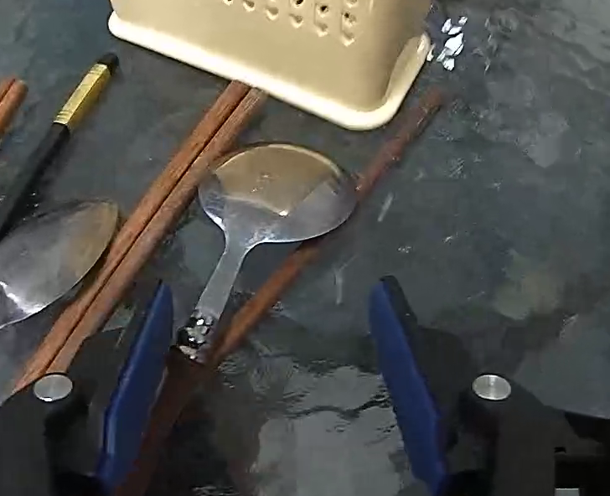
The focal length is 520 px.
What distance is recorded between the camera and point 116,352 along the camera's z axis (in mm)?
92

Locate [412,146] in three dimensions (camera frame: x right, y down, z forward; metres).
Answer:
(0.038, -0.035, 0.177)

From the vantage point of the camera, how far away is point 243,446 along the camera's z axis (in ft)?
0.43

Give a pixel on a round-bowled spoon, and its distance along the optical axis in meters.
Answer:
[275,193], 0.160 meters

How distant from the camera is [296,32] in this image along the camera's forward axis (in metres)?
0.16

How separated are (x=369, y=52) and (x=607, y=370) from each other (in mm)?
126

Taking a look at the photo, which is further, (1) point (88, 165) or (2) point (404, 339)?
(1) point (88, 165)

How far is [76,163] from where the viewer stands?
171 millimetres

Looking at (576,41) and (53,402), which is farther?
(576,41)

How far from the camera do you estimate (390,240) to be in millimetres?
160

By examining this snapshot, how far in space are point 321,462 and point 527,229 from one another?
9.8 centimetres

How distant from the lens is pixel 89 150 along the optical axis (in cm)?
17.4

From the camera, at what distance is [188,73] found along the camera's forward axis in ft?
0.63

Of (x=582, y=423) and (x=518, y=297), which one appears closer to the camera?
(x=582, y=423)

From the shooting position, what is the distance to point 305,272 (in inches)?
6.06

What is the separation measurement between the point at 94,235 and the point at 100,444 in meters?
0.09

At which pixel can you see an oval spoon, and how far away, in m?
(36, 256), 0.140 m

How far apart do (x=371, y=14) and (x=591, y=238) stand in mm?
106

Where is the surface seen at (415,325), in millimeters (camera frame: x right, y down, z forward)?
(22, 16, 101)
